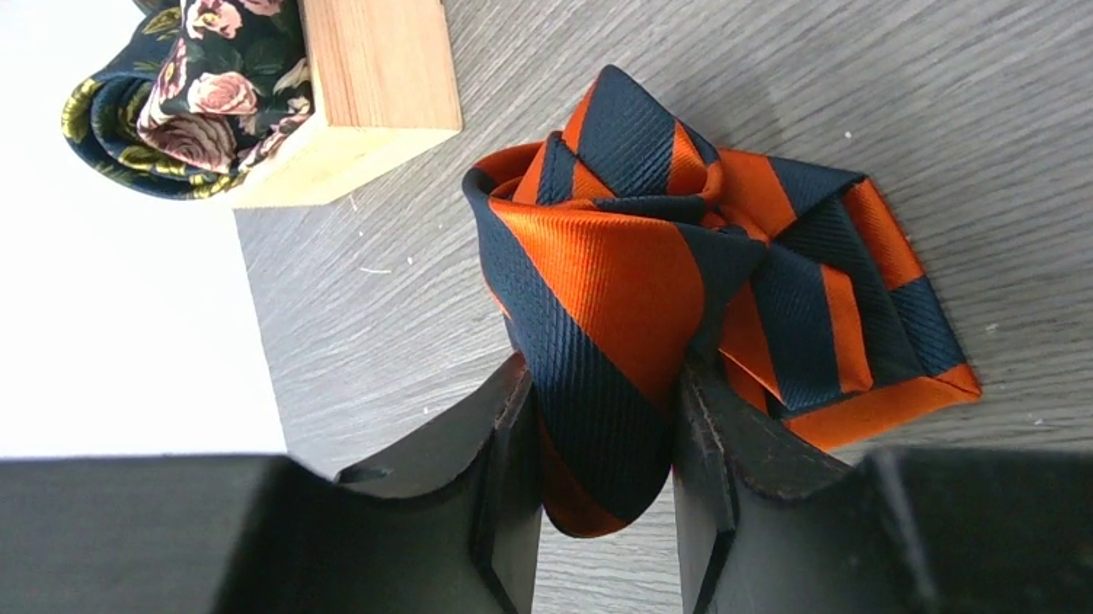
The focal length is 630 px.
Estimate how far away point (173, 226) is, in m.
0.538
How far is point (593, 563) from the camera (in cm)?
22.5
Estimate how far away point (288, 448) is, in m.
0.496
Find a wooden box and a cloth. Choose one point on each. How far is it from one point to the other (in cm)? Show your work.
Wooden box: pixel (387, 112), depth ≈ 22.5 cm
Cloth: pixel (670, 246), depth ≈ 10.6 cm
Difference in the image plane ≈ 10.7 cm
Depth difference = 22.5 − 10.6 = 11.9 cm
Straight-line distance = √(difference in the image plane² + depth difference²) = √(10.7² + 11.9²) = 16.0 cm
